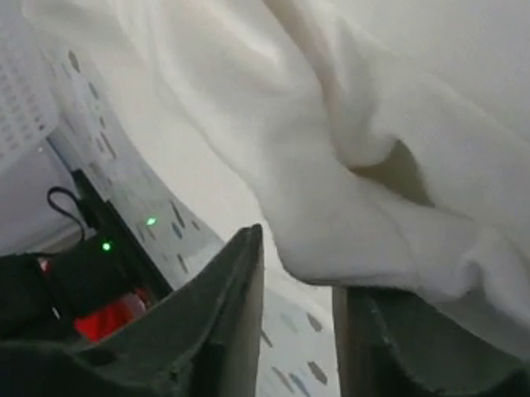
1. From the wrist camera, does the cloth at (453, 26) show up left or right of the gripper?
Right.
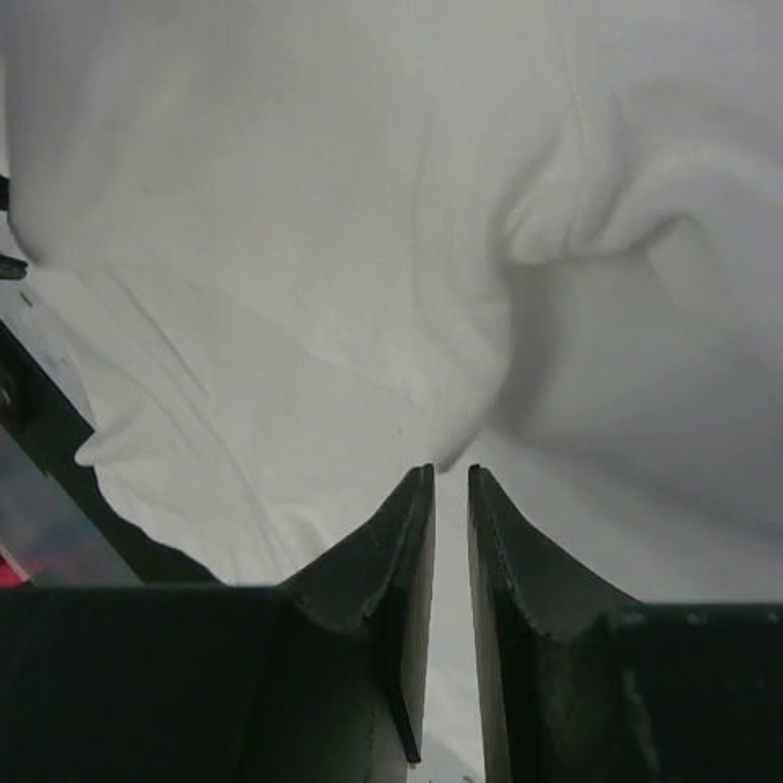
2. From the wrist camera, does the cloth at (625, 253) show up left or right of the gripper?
Right.
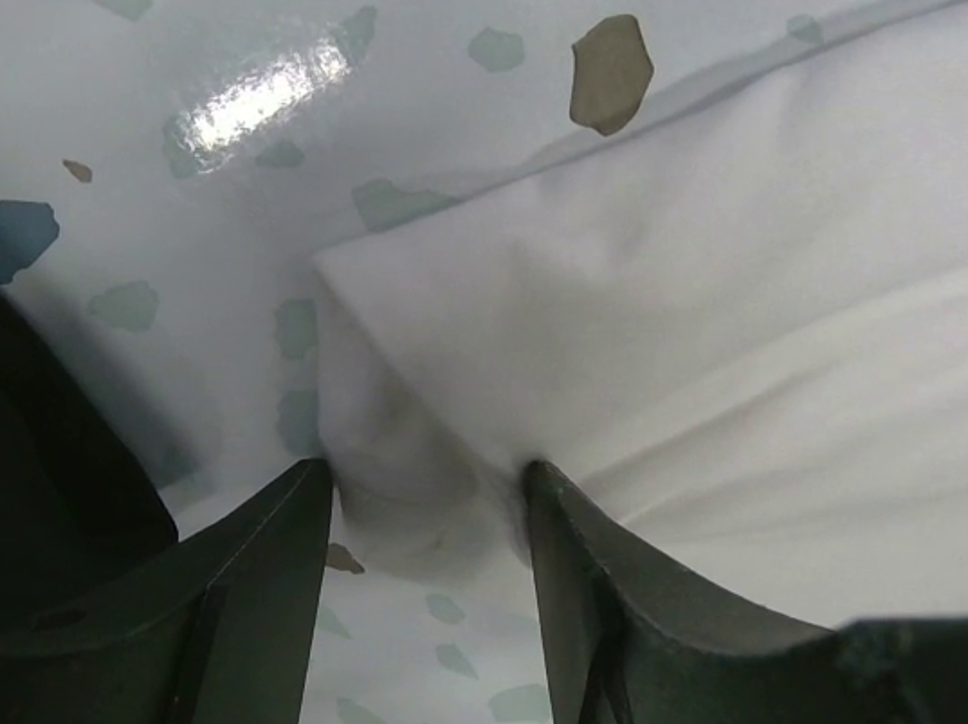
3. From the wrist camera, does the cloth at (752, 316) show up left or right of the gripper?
Right.
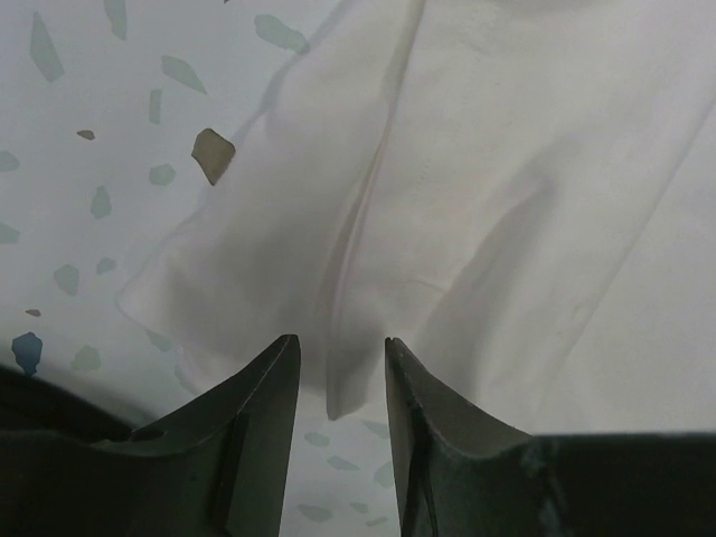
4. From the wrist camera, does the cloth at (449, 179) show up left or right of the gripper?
Right.
